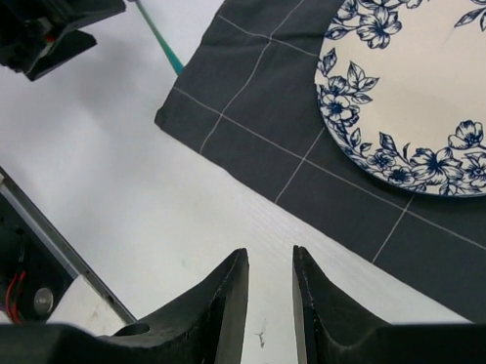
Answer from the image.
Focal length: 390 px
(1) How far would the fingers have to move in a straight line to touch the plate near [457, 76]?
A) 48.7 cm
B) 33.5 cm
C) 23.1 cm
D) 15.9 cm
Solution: C)
